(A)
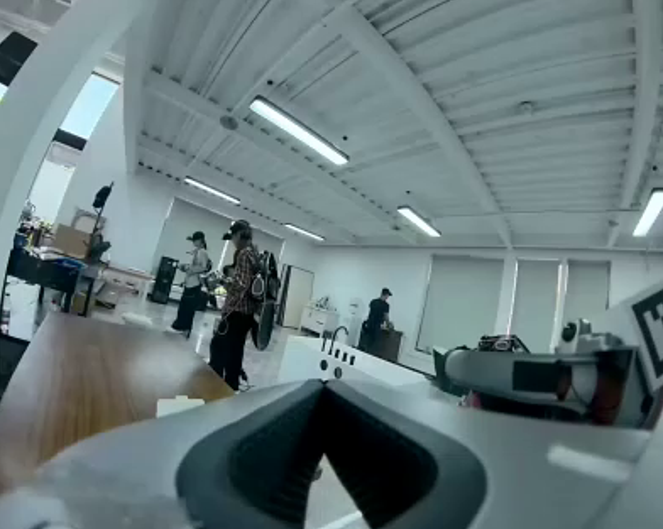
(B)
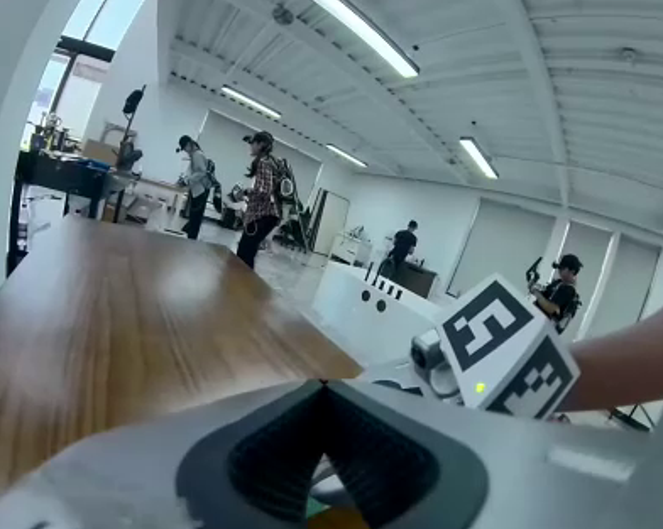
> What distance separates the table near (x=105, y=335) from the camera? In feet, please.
0.9 feet
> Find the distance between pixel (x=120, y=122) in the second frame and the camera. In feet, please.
12.0 feet
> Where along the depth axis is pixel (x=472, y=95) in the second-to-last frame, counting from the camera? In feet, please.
5.6 feet
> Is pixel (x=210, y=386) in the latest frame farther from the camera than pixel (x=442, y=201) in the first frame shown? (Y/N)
N
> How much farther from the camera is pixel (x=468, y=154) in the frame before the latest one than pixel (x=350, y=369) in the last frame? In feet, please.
6.5 feet
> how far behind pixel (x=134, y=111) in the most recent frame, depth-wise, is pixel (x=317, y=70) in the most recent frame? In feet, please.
3.0 feet
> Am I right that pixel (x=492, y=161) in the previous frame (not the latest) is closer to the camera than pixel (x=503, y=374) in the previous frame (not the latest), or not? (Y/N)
N
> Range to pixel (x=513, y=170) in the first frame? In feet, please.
8.1 feet
